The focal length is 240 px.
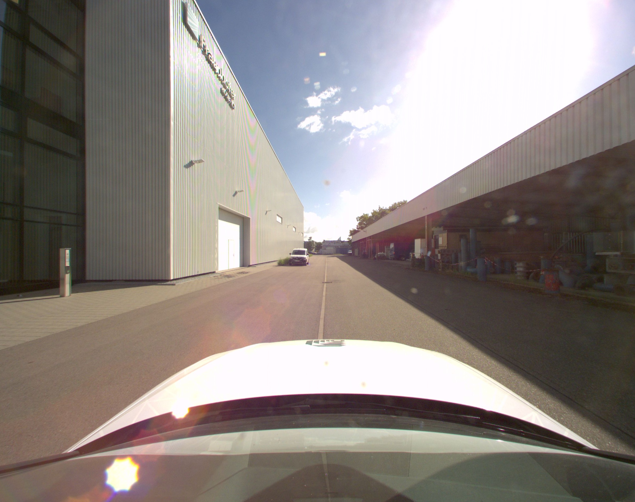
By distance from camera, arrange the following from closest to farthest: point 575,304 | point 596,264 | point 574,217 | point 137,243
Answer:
point 575,304
point 596,264
point 137,243
point 574,217

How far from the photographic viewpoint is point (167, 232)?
34.6 ft

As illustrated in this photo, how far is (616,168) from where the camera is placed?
994 cm

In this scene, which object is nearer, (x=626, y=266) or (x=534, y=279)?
(x=626, y=266)

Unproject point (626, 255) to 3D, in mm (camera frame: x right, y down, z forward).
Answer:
(8888, 158, 6937)

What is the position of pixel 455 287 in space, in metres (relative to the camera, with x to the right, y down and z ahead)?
(4.97, 1.39, 8.82)

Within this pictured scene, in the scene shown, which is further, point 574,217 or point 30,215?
point 574,217

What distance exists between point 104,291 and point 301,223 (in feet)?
187

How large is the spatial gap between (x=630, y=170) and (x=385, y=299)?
14.4 m

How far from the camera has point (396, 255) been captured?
1183 inches

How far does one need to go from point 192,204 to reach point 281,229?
78.4 feet

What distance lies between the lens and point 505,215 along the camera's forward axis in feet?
79.0

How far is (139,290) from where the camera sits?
885 centimetres

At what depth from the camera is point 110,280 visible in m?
10.6

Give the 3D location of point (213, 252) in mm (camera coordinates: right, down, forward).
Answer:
(-6616, 178, 14574)

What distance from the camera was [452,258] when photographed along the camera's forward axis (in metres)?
15.8

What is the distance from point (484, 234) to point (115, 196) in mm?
23137

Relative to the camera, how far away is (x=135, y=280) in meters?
10.7

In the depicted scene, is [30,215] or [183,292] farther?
[30,215]

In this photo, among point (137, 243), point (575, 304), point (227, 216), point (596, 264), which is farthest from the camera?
point (227, 216)

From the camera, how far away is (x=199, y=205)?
12.9 m

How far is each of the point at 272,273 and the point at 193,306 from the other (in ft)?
31.5

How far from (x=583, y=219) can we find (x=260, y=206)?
29023mm
